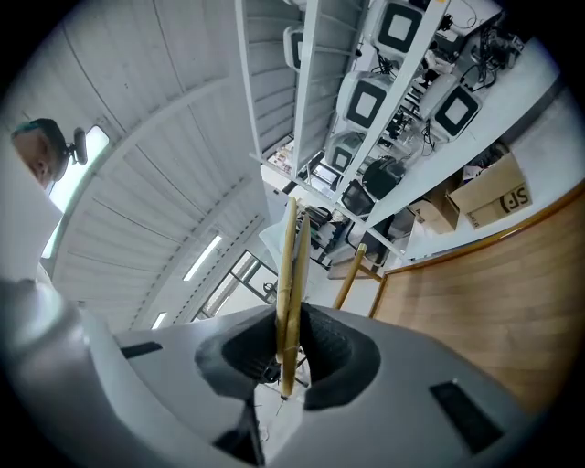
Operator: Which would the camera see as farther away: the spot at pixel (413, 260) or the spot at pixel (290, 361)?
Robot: The spot at pixel (413, 260)
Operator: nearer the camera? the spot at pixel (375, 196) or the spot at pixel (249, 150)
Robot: The spot at pixel (375, 196)
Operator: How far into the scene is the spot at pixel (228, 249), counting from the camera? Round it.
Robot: Around 4.19 m
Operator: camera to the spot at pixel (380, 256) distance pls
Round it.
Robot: Around 1.68 m
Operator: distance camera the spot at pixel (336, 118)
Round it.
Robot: Around 1.00 m
